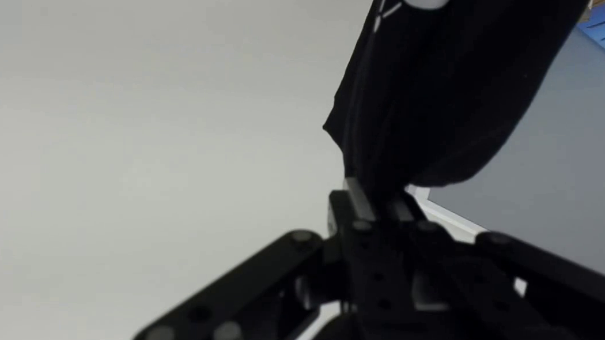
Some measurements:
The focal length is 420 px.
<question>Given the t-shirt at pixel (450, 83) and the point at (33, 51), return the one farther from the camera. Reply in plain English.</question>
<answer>The farther one is the point at (33, 51).</answer>
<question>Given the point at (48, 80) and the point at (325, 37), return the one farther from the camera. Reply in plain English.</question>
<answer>The farther one is the point at (325, 37).</answer>
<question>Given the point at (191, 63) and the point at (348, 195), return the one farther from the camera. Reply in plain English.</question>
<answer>The farther one is the point at (191, 63).</answer>
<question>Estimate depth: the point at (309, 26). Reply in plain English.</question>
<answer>That's 641 mm.</answer>
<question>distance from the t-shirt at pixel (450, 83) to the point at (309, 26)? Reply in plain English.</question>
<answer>Roughly 469 mm in a straight line.</answer>
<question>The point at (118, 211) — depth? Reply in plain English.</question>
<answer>It's about 587 mm away.</answer>
